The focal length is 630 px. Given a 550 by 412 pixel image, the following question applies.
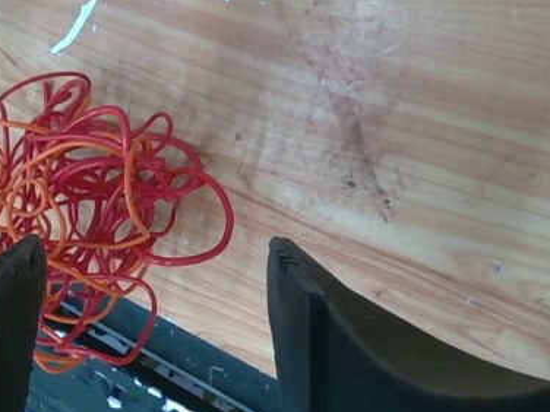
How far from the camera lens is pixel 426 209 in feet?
0.690

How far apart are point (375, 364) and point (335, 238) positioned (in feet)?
0.489

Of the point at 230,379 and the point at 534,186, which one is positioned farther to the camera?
the point at 230,379

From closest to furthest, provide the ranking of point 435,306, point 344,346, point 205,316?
point 344,346 → point 435,306 → point 205,316

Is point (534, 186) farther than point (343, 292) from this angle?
Yes

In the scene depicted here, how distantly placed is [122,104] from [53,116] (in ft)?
0.094

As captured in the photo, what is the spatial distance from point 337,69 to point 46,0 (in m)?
0.131

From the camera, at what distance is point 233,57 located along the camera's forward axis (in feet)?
0.732

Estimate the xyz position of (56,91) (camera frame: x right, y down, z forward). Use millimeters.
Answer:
(-95, -50, 261)

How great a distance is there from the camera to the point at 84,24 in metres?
0.246

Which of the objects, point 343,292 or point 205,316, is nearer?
point 343,292

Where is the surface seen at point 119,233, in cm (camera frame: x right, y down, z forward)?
(-6.0, 1.0, 23.6)

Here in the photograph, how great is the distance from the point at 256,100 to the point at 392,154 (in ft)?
0.167

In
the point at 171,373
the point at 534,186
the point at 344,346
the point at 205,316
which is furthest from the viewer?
the point at 171,373

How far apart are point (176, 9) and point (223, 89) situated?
3.5 cm

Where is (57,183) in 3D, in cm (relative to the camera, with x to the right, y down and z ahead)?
(-7.8, -0.8, 21.7)

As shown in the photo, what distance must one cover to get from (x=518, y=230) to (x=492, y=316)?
3.0 centimetres

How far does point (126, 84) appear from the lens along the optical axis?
0.245m

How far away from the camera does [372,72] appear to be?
0.205 m

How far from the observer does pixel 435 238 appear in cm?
21.2

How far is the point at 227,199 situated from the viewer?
0.222m

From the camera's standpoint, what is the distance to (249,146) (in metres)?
0.230

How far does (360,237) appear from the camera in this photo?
0.222 m
